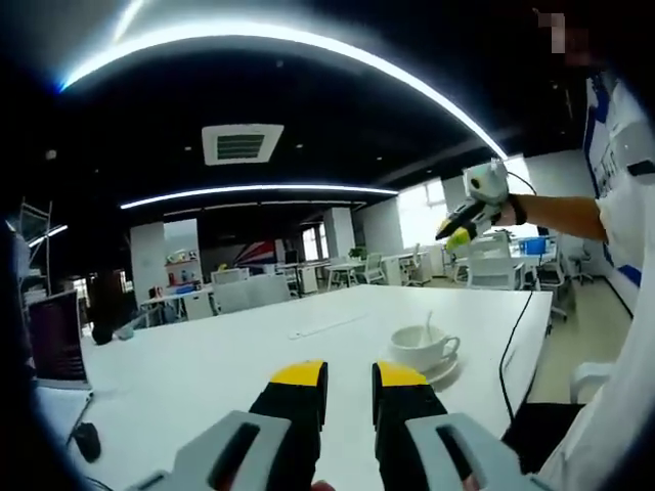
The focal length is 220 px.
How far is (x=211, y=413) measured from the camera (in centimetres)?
24.4

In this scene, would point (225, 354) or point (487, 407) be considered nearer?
point (487, 407)

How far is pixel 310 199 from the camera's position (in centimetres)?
524.6

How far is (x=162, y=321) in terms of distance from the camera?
122.75 inches

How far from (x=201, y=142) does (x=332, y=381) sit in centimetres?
288.2

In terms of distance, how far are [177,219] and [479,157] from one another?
281.12 inches

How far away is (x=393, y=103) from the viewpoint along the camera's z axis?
2.010 metres

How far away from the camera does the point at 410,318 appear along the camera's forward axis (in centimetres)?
63.4

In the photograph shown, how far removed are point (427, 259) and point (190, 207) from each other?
5.773 metres

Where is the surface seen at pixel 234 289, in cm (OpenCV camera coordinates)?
(-65.2, 15.4, 117.3)

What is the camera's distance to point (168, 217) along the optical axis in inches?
152.28

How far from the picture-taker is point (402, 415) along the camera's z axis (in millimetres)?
63

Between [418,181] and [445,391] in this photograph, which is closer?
[445,391]

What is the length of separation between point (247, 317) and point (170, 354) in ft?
1.479

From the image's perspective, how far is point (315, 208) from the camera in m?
5.689

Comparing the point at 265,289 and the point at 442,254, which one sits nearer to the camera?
the point at 265,289

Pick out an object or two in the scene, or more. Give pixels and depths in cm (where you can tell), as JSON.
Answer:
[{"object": "spoon", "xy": [427, 324]}, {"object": "black cable", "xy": [500, 366]}, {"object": "open laptop", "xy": [55, 343]}, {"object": "white table", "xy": [224, 357], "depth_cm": 47.9}]

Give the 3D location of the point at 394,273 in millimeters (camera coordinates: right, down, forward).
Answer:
(1117, 204, 4655)
